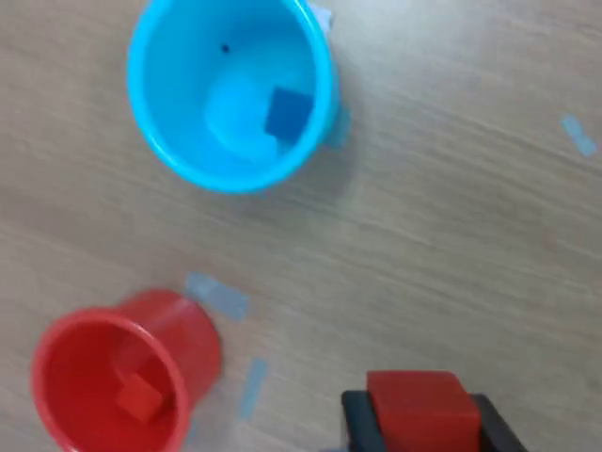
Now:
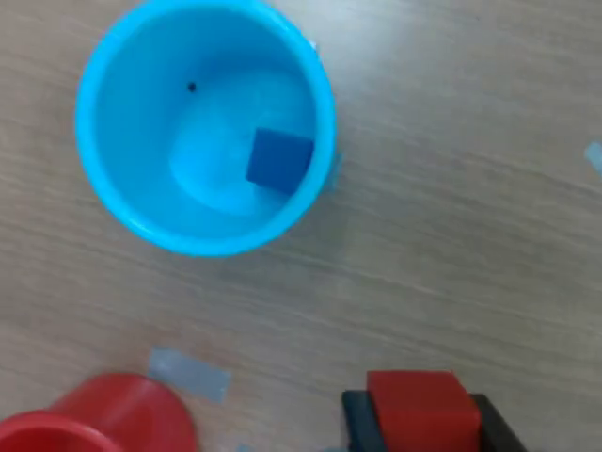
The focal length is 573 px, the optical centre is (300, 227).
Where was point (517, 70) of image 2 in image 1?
[508, 46]
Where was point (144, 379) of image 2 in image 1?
[181, 296]
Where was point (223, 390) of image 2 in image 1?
[242, 310]
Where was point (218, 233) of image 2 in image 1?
[236, 174]
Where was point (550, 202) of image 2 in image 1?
[530, 166]
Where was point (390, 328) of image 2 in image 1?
[384, 267]
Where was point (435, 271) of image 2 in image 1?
[424, 221]
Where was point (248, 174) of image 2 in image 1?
[265, 126]
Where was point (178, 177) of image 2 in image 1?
[211, 128]
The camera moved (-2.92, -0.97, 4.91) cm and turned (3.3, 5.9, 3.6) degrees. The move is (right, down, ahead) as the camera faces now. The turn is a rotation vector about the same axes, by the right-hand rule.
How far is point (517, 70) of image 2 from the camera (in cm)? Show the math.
Match in image 1: (508, 46)
Lens distortion: small
With the camera's turn undone = (508, 46) rotated by (-3.3, -5.9, -3.6) degrees = (431, 76)
Parallax in x = 431 − 517 = -86 px
Pixels from centre = 431 − 300 = 131 px
Depth = (focal length × move right − pixels from centre × move ahead) ÷ parallax = (573 × (-2.92) − 131 × 4.91) ÷ (-86) = (-1673.16 − 643.21) ÷ (-86) = -2316.37 ÷ (-86) = 26.9 cm
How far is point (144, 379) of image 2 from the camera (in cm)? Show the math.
Match in image 1: (181, 296)
Lens distortion: small
With the camera's turn undone = (181, 296) rotated by (-3.3, -5.9, -3.6) degrees = (122, 342)
Parallax in y = 342 − 379 = -37 px
Pixels from centre = 342 − 227 = 115 px
Depth = (focal length × move down − pixels from centre × move ahead) ÷ parallax = (573 × (-0.97) − 115 × 4.91) ÷ (-37) = (-555.81 − 564.65) ÷ (-37) = -1120.46 ÷ (-37) = 30.3 cm
